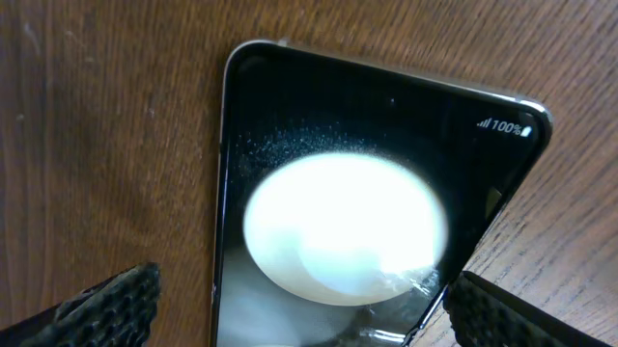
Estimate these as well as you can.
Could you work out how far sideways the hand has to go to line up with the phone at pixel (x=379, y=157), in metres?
right: 0.018 m
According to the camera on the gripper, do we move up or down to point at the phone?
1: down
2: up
2
